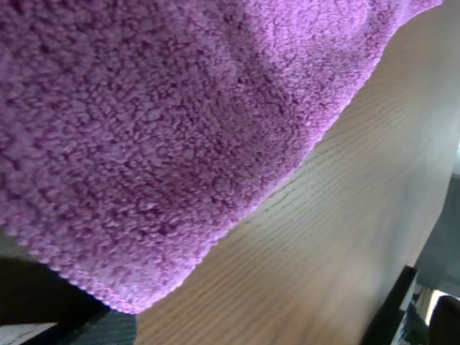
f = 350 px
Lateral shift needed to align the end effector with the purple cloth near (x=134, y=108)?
From here, 3.3 cm left.
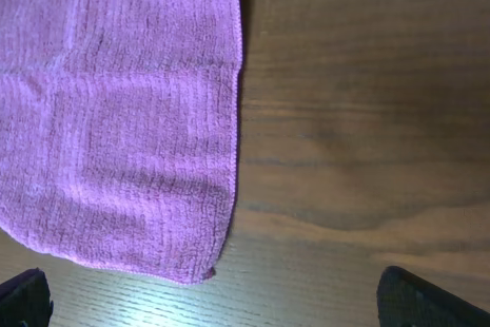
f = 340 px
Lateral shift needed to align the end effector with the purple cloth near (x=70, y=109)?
From here, 10.6 cm left.
